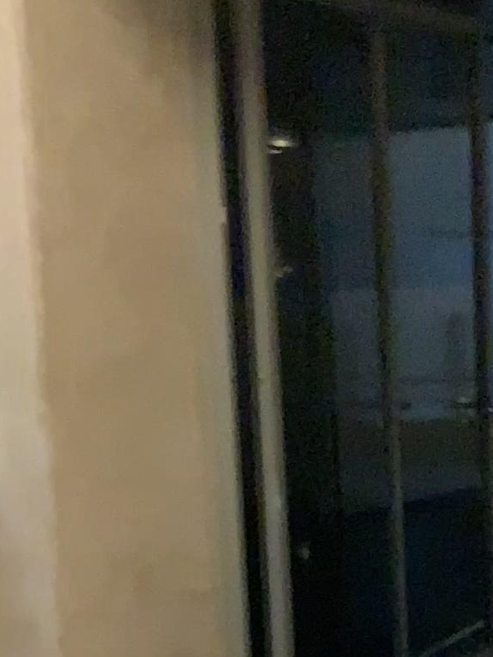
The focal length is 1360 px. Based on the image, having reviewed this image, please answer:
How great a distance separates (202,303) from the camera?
4.19m

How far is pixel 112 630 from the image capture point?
12.9 ft

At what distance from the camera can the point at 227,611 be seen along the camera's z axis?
424 cm

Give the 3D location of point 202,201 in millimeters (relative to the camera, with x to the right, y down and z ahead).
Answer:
(-132, -381, 4184)

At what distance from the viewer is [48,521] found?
12.7 ft

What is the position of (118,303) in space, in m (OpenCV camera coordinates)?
(-0.36, -0.07, 3.93)

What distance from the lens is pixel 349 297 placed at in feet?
15.2

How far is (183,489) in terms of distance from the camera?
412cm

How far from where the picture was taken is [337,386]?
15.0 feet

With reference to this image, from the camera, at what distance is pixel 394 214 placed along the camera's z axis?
4870 mm

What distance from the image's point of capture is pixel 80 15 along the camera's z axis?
3.89m
